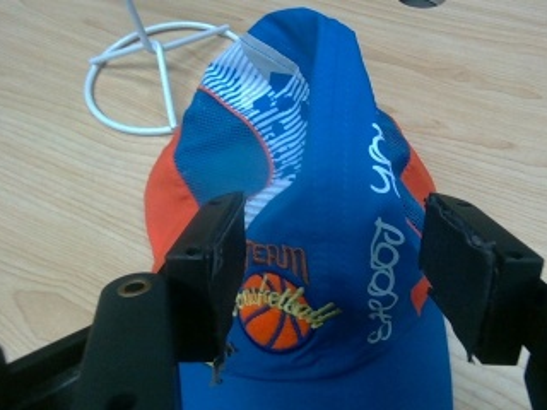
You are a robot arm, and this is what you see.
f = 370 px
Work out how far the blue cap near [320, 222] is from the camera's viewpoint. ~128 millimetres.
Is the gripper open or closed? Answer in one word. Open
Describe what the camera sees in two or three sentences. A blue and orange cap with embroidered writing and a basketball design sits on a light wood-grain surface. Behind it is a white wire or cord bent into a loop. Two black gripper fingers reach in from the lower left and the right, one on each side of the cap.
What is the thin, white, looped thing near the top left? It looks like a white wire or cord bent into a loop.
